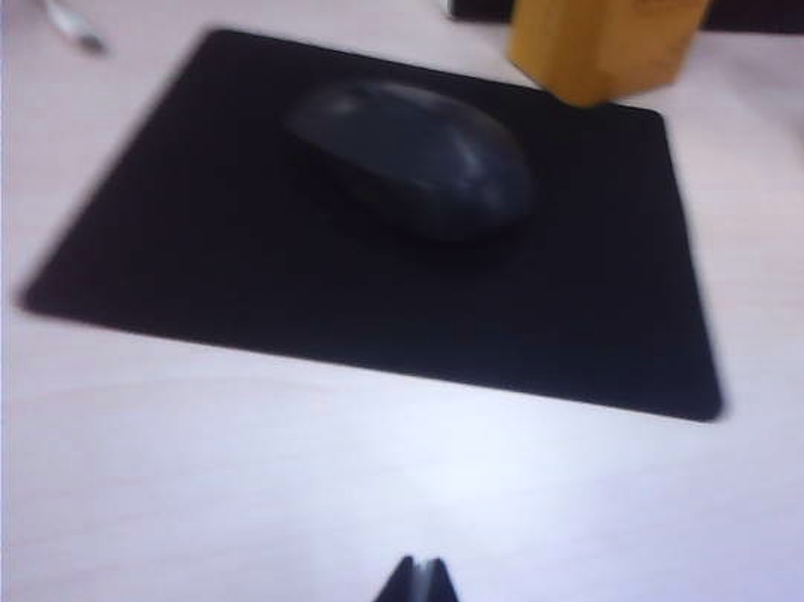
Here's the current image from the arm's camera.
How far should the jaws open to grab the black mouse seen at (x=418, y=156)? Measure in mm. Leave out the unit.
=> 52
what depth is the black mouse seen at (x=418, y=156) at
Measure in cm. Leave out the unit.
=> 23.0
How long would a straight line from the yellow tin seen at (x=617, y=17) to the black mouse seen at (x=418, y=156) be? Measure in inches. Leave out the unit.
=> 5.2
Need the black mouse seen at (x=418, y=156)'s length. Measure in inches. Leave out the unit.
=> 3.5
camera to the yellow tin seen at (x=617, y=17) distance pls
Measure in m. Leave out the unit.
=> 0.300
